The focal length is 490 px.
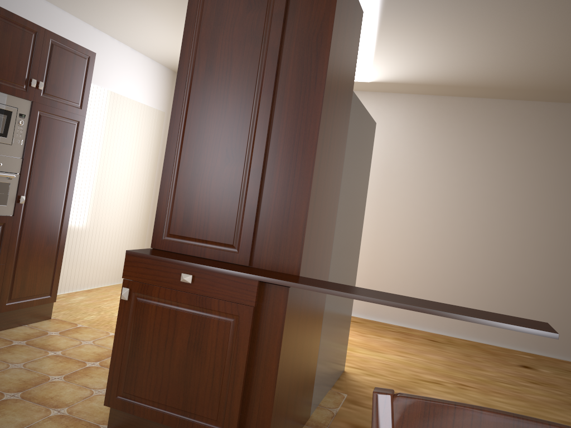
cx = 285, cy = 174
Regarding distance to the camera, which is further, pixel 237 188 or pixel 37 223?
pixel 37 223

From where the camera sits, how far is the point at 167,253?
2.21m

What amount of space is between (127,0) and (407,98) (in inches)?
119

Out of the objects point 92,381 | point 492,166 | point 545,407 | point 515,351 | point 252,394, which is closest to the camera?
point 252,394

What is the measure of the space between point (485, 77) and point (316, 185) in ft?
9.57

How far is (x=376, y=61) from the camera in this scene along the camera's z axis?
4.37 m

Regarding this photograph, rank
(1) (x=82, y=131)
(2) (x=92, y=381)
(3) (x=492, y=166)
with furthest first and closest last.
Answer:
1. (3) (x=492, y=166)
2. (1) (x=82, y=131)
3. (2) (x=92, y=381)

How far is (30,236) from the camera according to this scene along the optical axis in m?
3.36

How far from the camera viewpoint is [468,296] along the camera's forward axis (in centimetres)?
496

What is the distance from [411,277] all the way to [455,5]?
9.86 ft

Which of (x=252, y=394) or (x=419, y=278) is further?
(x=419, y=278)

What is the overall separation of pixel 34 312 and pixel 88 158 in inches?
63.0

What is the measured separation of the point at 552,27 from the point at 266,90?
2115 mm

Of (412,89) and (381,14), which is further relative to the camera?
(412,89)

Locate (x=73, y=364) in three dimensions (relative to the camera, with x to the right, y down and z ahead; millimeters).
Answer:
(-1226, 1100, 2849)

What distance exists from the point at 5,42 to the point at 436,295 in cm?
437

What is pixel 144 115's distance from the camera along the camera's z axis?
5376 millimetres

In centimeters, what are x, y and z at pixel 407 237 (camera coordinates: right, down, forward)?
(129, 66, 520)

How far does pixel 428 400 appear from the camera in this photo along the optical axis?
17.9 inches

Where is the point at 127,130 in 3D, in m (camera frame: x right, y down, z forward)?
(-1.64, -0.46, 5.13)

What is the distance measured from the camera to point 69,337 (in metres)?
3.30

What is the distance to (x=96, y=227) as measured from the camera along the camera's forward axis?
485 cm

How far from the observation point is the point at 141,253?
6.93 ft
